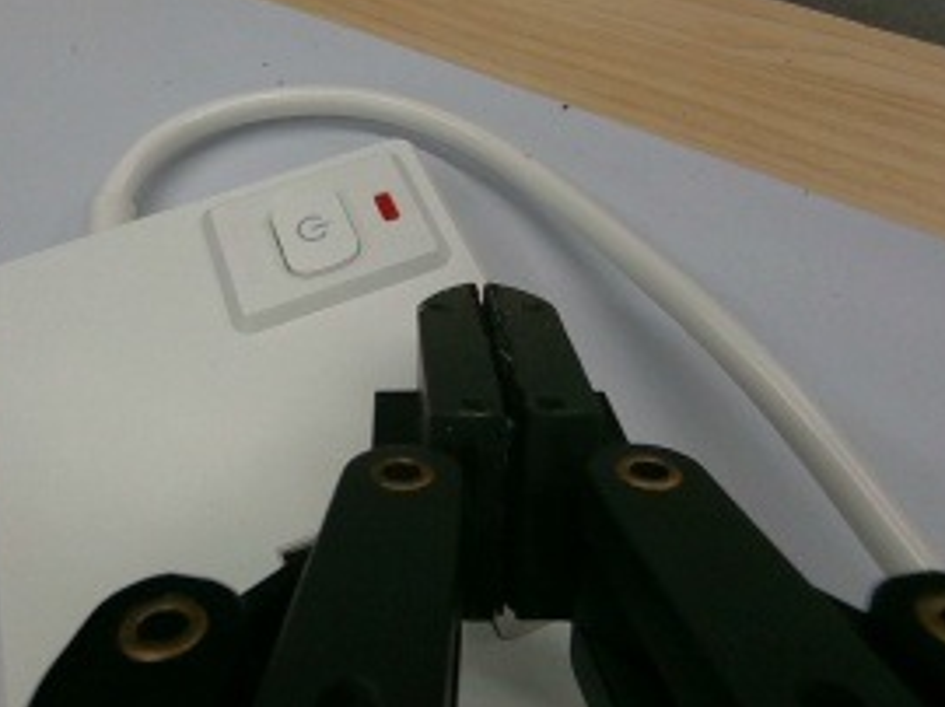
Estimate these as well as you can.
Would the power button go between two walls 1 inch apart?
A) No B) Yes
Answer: B
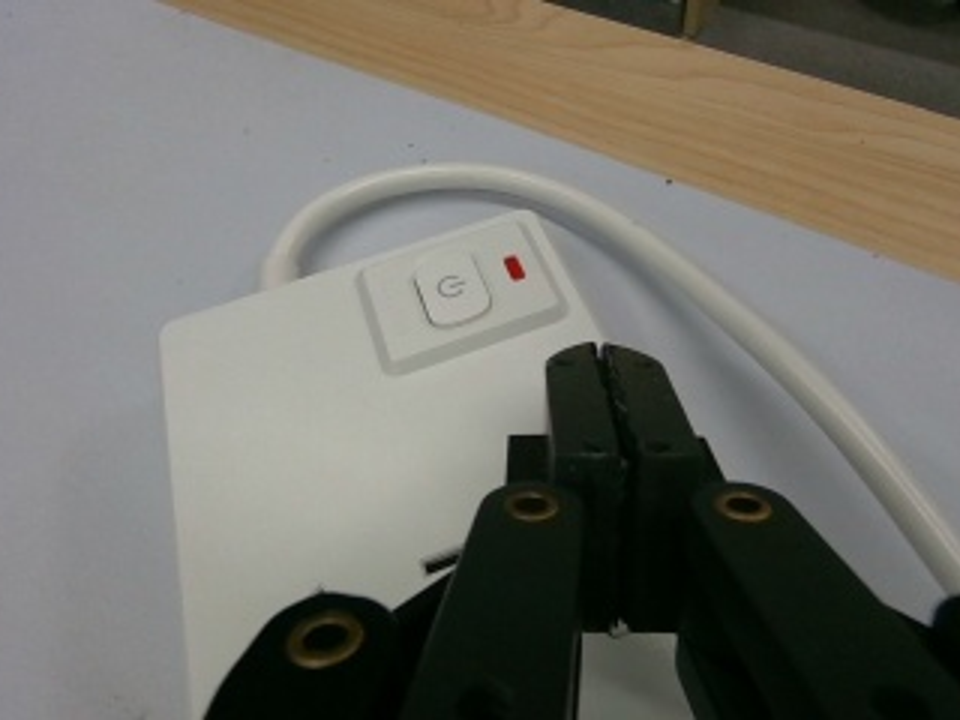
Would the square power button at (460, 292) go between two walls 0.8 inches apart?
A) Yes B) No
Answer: B
